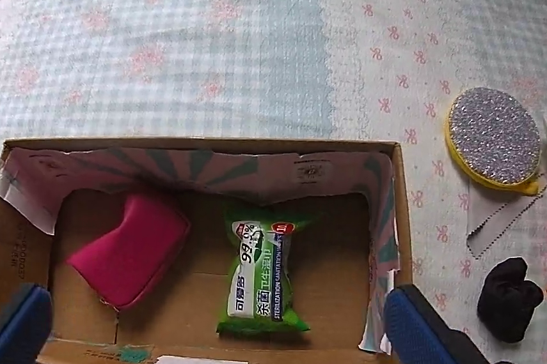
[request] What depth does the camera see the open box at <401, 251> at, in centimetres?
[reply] around 22.0 centimetres
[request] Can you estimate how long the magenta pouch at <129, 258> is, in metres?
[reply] around 0.095 metres
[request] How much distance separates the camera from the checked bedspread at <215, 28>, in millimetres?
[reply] around 408 millimetres
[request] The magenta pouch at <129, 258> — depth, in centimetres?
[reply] around 30.1 centimetres
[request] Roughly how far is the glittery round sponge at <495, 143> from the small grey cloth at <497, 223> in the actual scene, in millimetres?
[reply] around 73 millimetres
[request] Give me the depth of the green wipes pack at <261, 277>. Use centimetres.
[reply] around 28.0 centimetres
